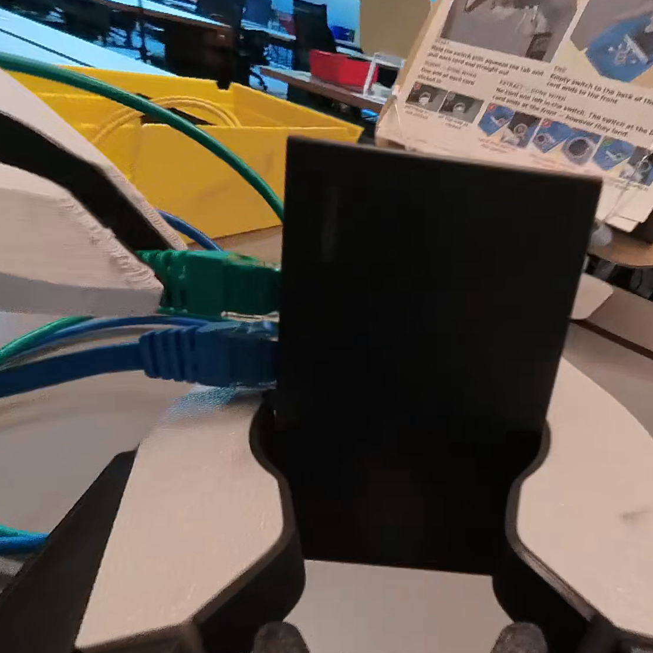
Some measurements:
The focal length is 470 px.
Looking through the camera, the green plug at pixel (214, 281) is about 9 cm away.
The camera is separated from the point at (440, 354) by 9 cm.
Between the point at (572, 562) and the black switch at pixel (421, 333), the one closer to the camera is the point at (572, 562).
The real-world distance between the blue plug at pixel (208, 354) and the black switch at pixel (421, 333) is approximately 4 cm.
Of the point at (236, 575) and the blue plug at pixel (208, 354), the shallower in depth is the point at (236, 575).
The point at (374, 422) sits 9 cm from the camera.
distance from the point at (285, 385) to the green plug at pixel (214, 281) is roughly 2 cm
Straight-line distance, the point at (236, 575) to the point at (374, 422): 4 cm.
